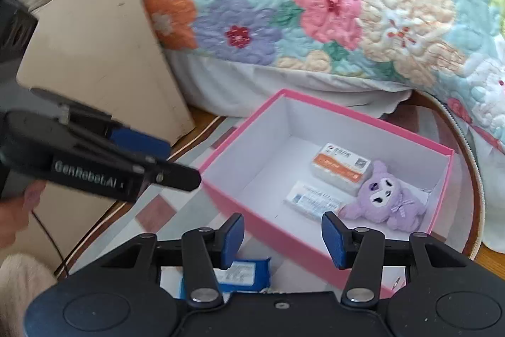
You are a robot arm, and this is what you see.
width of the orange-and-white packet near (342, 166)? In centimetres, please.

~5.9 centimetres.

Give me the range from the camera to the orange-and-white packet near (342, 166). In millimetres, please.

~398 millimetres.

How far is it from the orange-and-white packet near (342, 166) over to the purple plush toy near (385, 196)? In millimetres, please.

~83 millimetres.

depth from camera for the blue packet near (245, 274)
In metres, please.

~0.323 metres.

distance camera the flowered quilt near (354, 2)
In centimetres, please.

~29.4 centimetres.

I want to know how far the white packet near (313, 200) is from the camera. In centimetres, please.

~38.1 centimetres.

